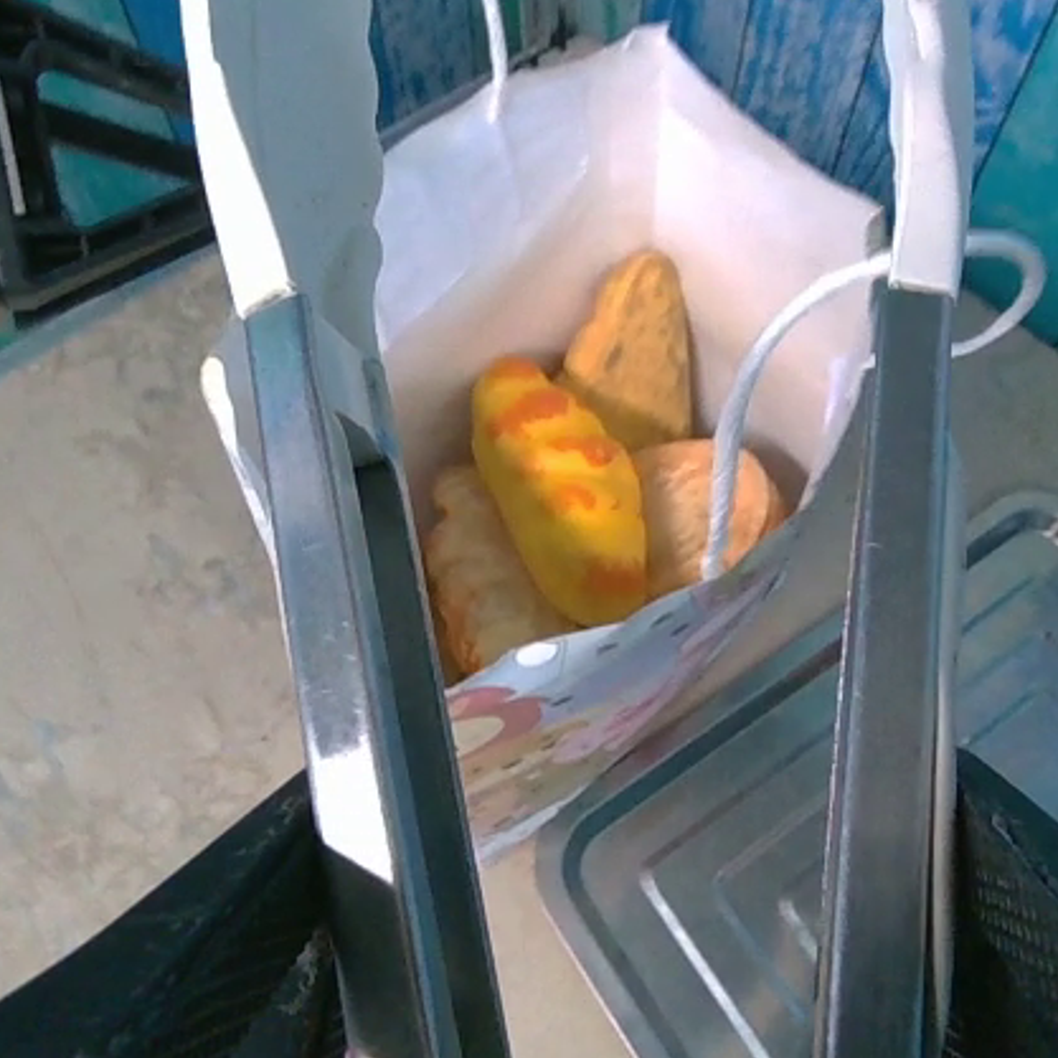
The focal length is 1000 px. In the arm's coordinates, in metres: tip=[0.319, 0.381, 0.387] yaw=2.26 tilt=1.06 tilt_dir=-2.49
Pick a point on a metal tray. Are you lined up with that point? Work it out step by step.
Metal tray: pixel (729, 889)
Where the gripper would land if lowered vertically: (592, 1032)
Offset right in the picture ≈ 0.059 m
Offset up in the picture ≈ 0.056 m
Picture right, in the arm's axes = (cos(yaw), sin(yaw)) = (cos(2.26), sin(2.26)) = (-0.636, 0.772)
Picture up, in the arm's axes = (-sin(yaw), cos(yaw)) = (-0.772, -0.636)
Move = offset right × picture right + offset up × picture up = 0.059 × (-0.636, 0.772) + 0.056 × (-0.772, -0.636) = (-0.081, 0.010) m
Target = tip + move = (0.319, 0.381) + (-0.081, 0.010) = (0.238, 0.391) m
Distance to move = √((-0.081)² + 0.010²) = 0.082 m
Lined up (within 0.02 m)? 0.082 ≥ 0.02, so no
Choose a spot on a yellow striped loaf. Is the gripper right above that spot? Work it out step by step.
Yellow striped loaf: pixel (564, 483)
Where the gripper would land if lowered vertically: (592, 1032)
Offset right in the picture ≈ -0.016 m
Offset up in the picture ≈ 0.162 m
Picture right, in the arm's axes = (cos(yaw), sin(yaw)) = (cos(2.26), sin(2.26)) = (-0.636, 0.772)
Picture up, in the arm's axes = (-sin(yaw), cos(yaw)) = (-0.772, -0.636)
Move = offset right × picture right + offset up × picture up = -0.016 × (-0.636, 0.772) + 0.162 × (-0.772, -0.636) = (-0.115, -0.115) m
Target = tip + move = (0.319, 0.381) + (-0.115, -0.115) = (0.204, 0.266) m
Distance to move = √((-0.115)² + (-0.115)²) = 0.163 m
Lined up (within 0.02 m)? 0.163 ≥ 0.02, so no
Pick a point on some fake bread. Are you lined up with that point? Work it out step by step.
Fake bread: pixel (633, 343)
Where the gripper would land if lowered vertically: (592, 1032)
Offset right in the picture ≈ 0.009 m
Offset up in the picture ≈ 0.244 m
Picture right, in the arm's axes = (cos(yaw), sin(yaw)) = (cos(2.26), sin(2.26)) = (-0.636, 0.772)
Picture up, in the arm's axes = (-sin(yaw), cos(yaw)) = (-0.772, -0.636)
Move = offset right × picture right + offset up × picture up = 0.009 × (-0.636, 0.772) + 0.244 × (-0.772, -0.636) = (-0.194, -0.148) m
Target = tip + move = (0.319, 0.381) + (-0.194, -0.148) = (0.125, 0.233) m
Distance to move = √((-0.194)² + (-0.148)²) = 0.244 m
Lined up (within 0.02 m)? 0.244 ≥ 0.02, so no
